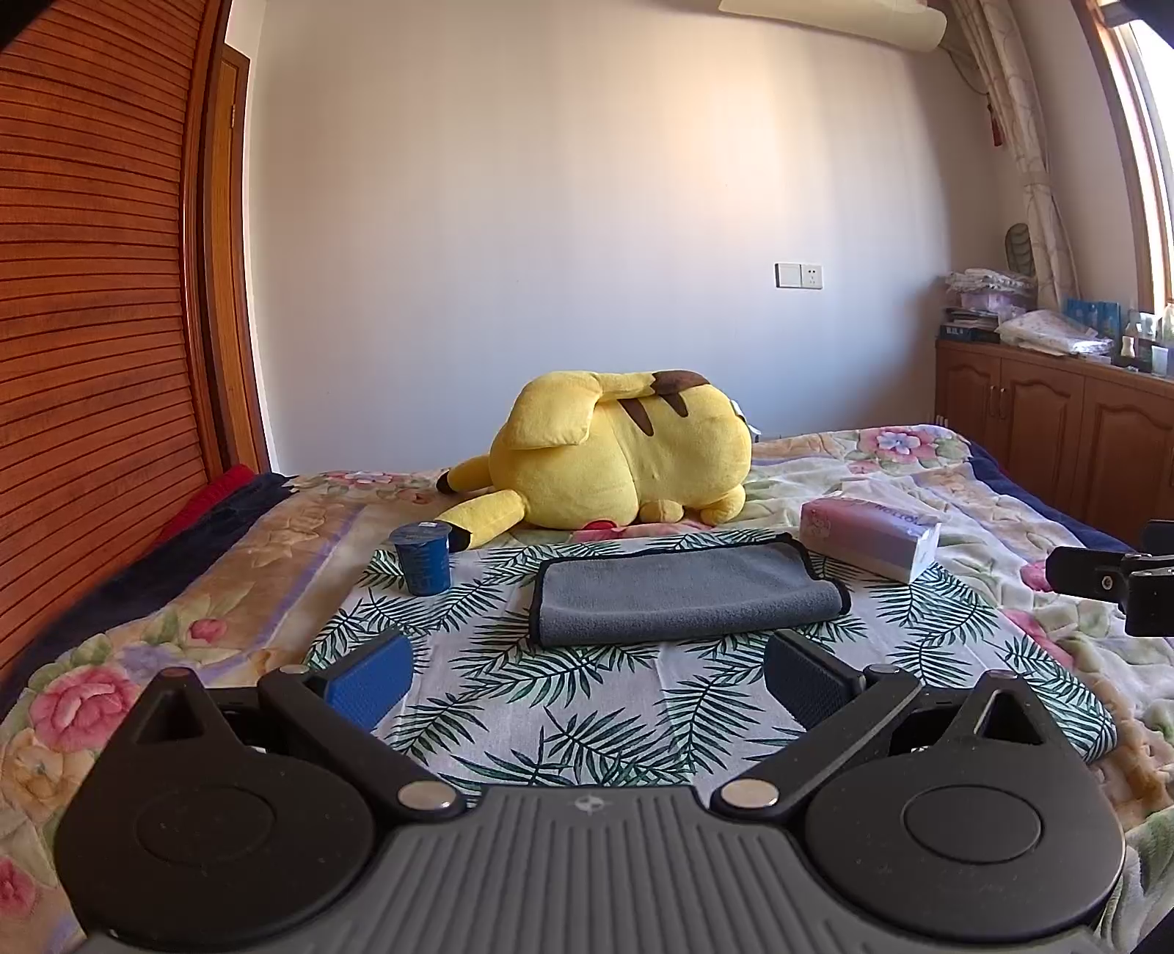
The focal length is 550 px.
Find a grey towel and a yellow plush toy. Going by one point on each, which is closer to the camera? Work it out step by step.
Grey towel: at (687, 594), depth ≈ 50.7 cm
Yellow plush toy: at (650, 445), depth ≈ 74.7 cm
Compare the depths: 50.7 < 74.7
Closer to the camera: grey towel
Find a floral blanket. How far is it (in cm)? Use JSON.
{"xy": [491, 710], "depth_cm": 36.2}
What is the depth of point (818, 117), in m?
1.401
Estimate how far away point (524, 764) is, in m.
0.322
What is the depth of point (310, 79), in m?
1.280
